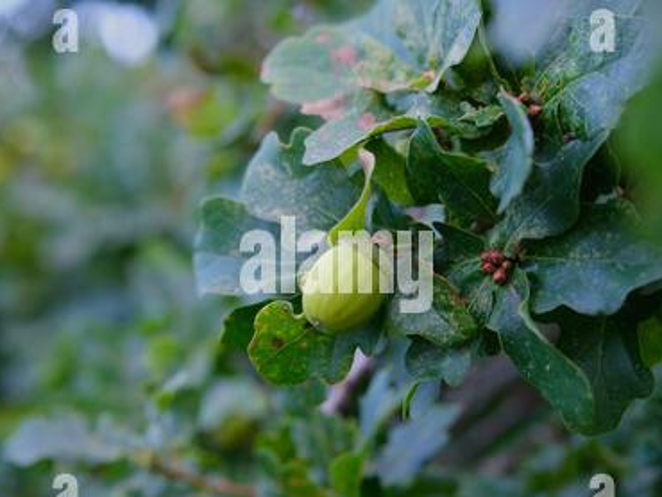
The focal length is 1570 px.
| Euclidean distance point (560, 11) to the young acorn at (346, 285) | 7.2 cm |
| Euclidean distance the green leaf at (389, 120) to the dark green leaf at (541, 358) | 5.8 cm |
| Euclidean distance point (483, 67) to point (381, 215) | 3.7 cm |
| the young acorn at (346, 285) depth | 31.0 cm |
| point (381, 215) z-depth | 32.9 cm |
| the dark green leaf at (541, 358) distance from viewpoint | 29.9 cm |
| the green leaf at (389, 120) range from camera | 31.8 cm |
